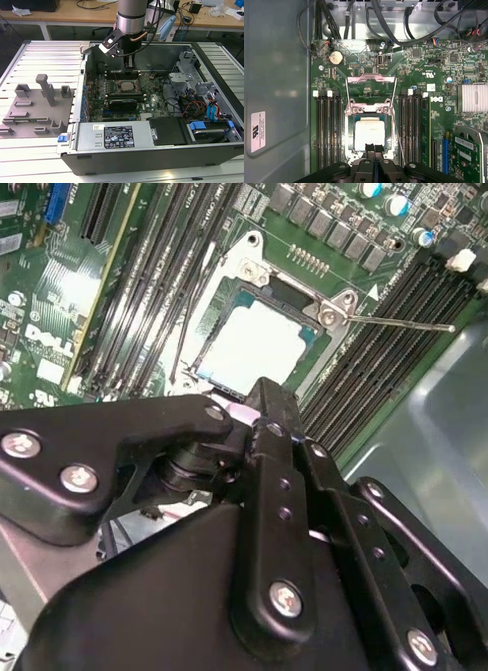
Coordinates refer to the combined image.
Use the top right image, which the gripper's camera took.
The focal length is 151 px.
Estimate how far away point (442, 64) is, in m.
0.234
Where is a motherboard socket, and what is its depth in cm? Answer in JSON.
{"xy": [368, 110], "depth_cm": 22.7}
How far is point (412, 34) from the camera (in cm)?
24.7
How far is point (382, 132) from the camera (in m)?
0.224
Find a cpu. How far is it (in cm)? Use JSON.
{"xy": [368, 131], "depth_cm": 22.4}
